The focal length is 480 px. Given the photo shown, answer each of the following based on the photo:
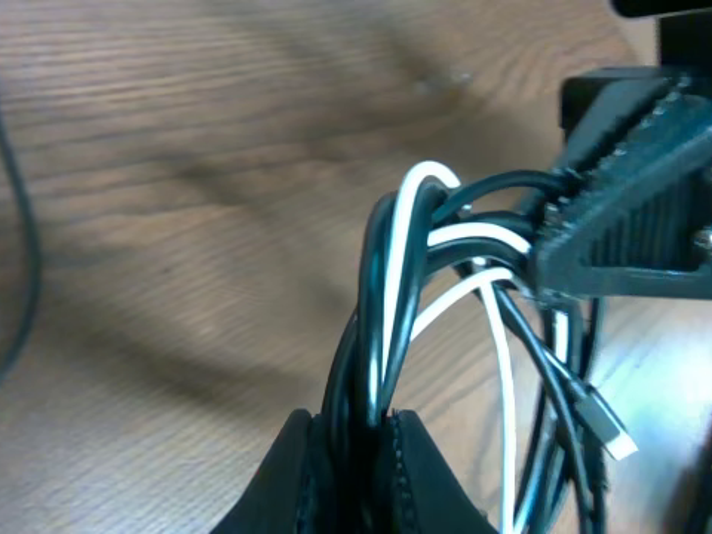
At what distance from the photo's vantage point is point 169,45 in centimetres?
29.4

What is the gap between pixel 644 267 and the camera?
0.138m

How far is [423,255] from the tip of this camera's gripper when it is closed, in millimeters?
40

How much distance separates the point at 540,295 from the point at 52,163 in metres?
0.231

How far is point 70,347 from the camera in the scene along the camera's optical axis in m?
0.210

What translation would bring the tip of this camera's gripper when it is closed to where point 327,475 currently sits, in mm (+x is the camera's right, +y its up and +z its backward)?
(-5, -1, 14)

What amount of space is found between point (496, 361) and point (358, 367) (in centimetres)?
27.6

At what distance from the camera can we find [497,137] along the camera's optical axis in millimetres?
448

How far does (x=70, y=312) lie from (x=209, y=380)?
0.070 meters

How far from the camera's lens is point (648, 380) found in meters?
0.439

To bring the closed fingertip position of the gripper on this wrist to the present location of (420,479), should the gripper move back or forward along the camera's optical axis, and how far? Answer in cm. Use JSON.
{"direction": "back", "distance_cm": 3.0}

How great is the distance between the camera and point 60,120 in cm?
24.3

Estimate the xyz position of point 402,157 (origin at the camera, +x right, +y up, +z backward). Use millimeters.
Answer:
(36, 83, -369)

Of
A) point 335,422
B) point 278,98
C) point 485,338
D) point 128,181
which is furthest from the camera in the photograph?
point 485,338

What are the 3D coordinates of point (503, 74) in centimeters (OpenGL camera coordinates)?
(15.3, 19.9, -49.7)

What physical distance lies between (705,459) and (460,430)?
30.3cm

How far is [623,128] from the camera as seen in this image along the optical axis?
0.139 meters

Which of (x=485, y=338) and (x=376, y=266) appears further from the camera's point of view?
(x=485, y=338)

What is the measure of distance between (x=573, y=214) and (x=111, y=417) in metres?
0.200

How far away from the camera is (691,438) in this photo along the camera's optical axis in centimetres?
44.4

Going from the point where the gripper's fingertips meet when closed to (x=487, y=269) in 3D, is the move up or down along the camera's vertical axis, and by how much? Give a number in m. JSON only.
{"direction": "up", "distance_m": 0.033}

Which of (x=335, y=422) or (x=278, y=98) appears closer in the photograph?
(x=335, y=422)

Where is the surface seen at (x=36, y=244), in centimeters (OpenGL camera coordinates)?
(-14.5, 1.0, -21.8)

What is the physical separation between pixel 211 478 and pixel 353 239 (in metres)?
0.162

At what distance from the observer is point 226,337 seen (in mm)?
249

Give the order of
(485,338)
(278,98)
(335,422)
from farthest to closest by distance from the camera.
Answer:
(485,338) → (278,98) → (335,422)
